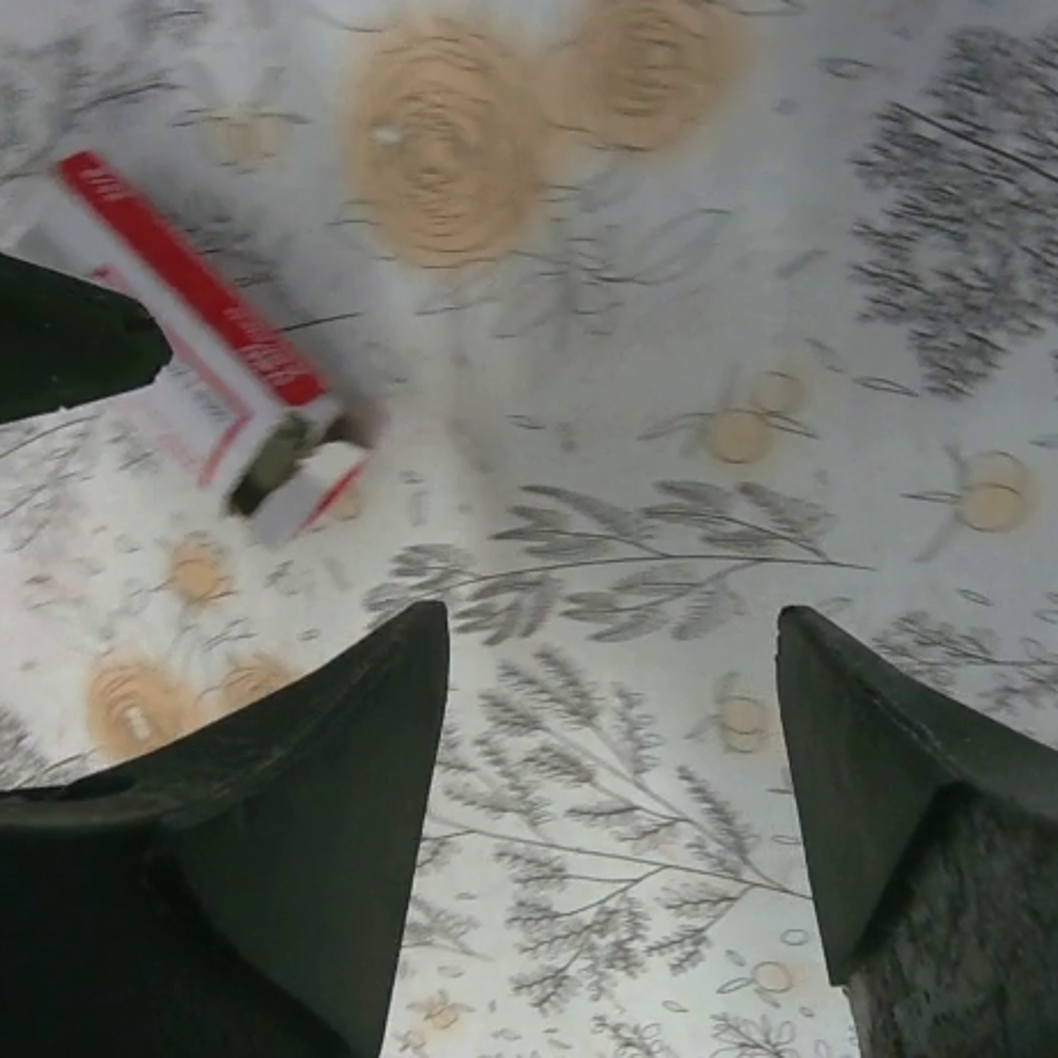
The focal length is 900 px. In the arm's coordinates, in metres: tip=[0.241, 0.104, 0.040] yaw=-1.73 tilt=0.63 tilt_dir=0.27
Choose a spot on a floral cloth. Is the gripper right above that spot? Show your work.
Floral cloth: pixel (884, 290)
Going straight down, the gripper lands at: (663, 556)
Offset right in the image: about 0.038 m
Offset up in the image: about 0.053 m
Image right, in the arm's axes = (cos(yaw), sin(yaw)) = (cos(-1.73), sin(-1.73)) = (-0.159, -0.987)
Image up, in the arm's axes = (-sin(yaw), cos(yaw)) = (0.987, -0.159)
Move = offset right * image right + offset up * image up = 0.038 * (-0.159, -0.987) + 0.053 * (0.987, -0.159) = (0.046, -0.046) m
Goal = tip + move = (0.241, 0.104) + (0.046, -0.046) = (0.287, 0.058) m
Length of the move = sqrt(0.046^2 + (-0.046)^2) = 0.065 m
Lined up (within 0.02 m)? 0.065 >= 0.02, so no
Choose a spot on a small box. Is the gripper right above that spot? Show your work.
Small box: pixel (242, 409)
Going straight down, the gripper lands at: (663, 556)
Offset right in the image: about -0.084 m
Offset up in the image: about 0.028 m
Image right, in the arm's axes = (cos(yaw), sin(yaw)) = (cos(-1.73), sin(-1.73)) = (-0.159, -0.987)
Image up, in the arm's axes = (-sin(yaw), cos(yaw)) = (0.987, -0.159)
Move = offset right * image right + offset up * image up = -0.084 * (-0.159, -0.987) + 0.028 * (0.987, -0.159) = (0.041, 0.078) m
Goal = tip + move = (0.241, 0.104) + (0.041, 0.078) = (0.282, 0.182) m
Length of the move = sqrt(0.041^2 + 0.078^2) = 0.088 m
Lined up (within 0.02 m)? 0.088 >= 0.02, so no
